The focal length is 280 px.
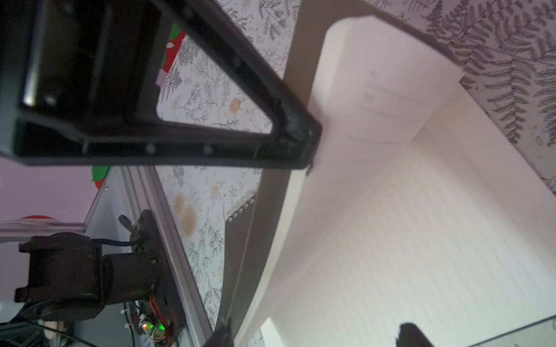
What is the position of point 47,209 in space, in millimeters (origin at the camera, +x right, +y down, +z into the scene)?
(-495, 77, 678)

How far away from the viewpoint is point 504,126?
6.21 inches

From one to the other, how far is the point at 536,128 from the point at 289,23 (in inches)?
9.97

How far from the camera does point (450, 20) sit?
0.19m

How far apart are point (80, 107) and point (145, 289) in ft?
1.29

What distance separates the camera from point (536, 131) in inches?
5.76

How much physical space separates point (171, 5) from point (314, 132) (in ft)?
0.15

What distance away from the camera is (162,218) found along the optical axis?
0.46 metres

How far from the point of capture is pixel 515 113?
0.15 meters

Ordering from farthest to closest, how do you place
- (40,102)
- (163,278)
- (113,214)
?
(113,214), (163,278), (40,102)

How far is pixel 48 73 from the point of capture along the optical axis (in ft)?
0.23

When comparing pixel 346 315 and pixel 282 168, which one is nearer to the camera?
pixel 282 168

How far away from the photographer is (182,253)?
41.8cm

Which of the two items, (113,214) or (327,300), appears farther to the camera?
(113,214)

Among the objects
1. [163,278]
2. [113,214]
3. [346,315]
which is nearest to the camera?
[346,315]

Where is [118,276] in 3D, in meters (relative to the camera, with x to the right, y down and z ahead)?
(-0.202, 0.125, 0.383)

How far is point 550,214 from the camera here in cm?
13.6

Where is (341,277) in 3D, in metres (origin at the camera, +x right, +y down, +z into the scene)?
(0.053, 0.080, 0.221)

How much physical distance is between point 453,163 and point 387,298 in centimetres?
10.3

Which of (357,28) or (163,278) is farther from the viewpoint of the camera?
(163,278)

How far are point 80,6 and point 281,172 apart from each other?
62 millimetres

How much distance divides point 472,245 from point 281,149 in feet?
0.49

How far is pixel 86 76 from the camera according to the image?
7.4cm
